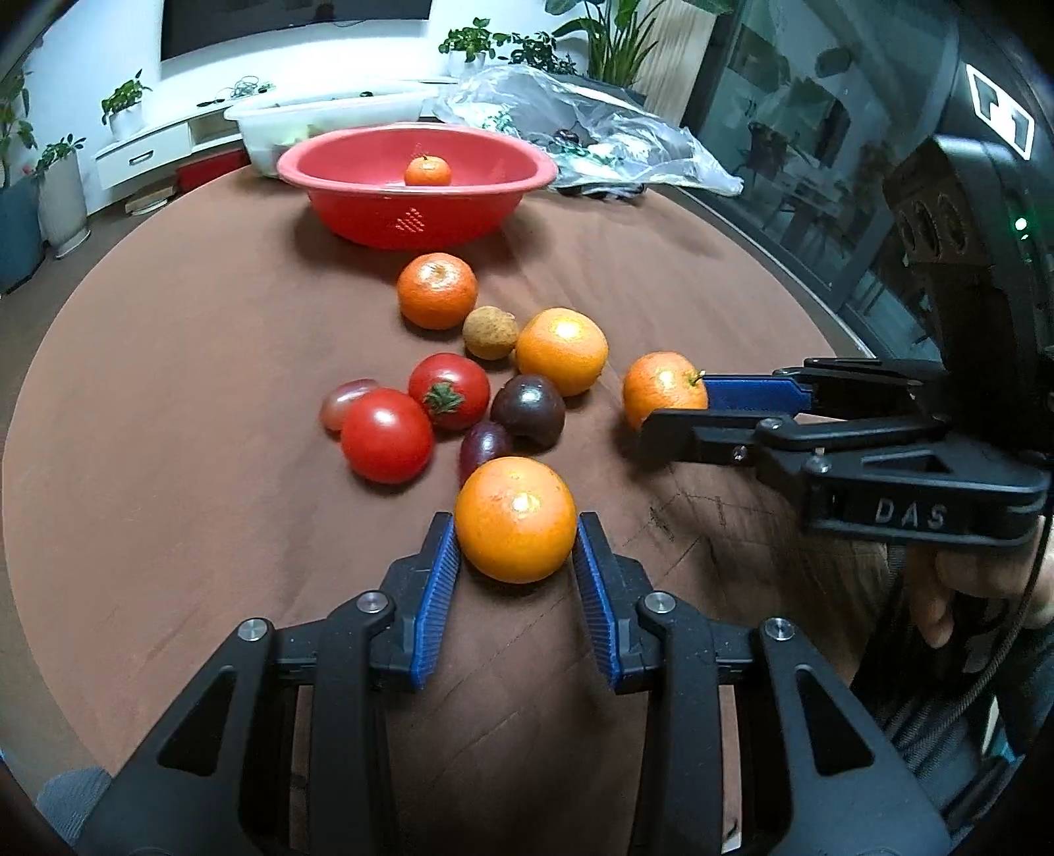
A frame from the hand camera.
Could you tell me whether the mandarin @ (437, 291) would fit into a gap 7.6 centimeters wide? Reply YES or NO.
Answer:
YES.
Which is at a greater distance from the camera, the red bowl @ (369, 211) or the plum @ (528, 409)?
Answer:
Between the plum @ (528, 409) and the red bowl @ (369, 211), the one that lies farther from the camera is the red bowl.
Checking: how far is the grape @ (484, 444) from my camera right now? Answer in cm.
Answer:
From the lens, the grape @ (484, 444) is about 15.6 centimeters away.
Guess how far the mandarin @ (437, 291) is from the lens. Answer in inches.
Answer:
The distance between the lens and the mandarin @ (437, 291) is 7.8 inches.
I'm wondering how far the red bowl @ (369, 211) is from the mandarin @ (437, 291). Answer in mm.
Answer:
The Euclidean distance from the mandarin @ (437, 291) to the red bowl @ (369, 211) measures 82 millimeters.
